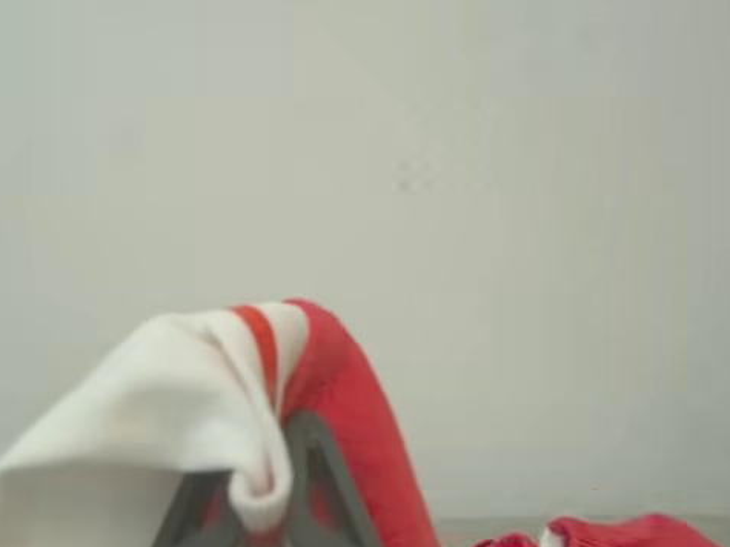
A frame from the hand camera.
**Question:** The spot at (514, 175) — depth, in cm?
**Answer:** 54.5

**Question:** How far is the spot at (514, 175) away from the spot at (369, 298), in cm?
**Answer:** 13.1

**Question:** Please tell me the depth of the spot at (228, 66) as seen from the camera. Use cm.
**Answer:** 52.5

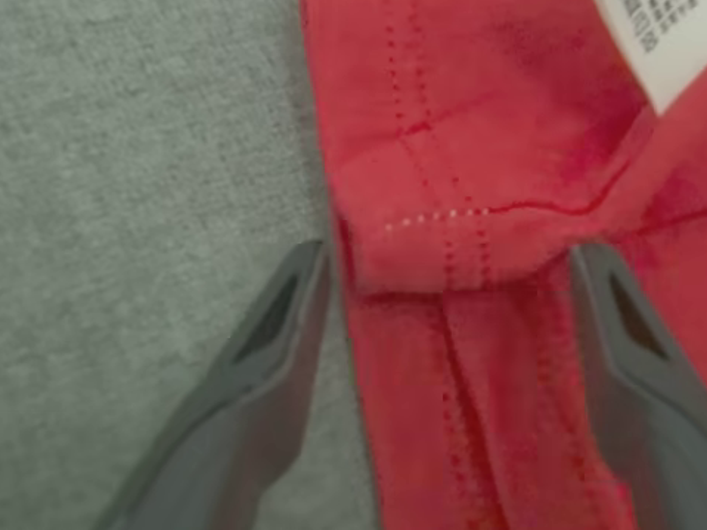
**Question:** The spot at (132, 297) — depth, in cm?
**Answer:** 9.8

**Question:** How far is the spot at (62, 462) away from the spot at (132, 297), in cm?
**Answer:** 2.1

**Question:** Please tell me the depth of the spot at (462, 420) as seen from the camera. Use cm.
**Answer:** 9.9

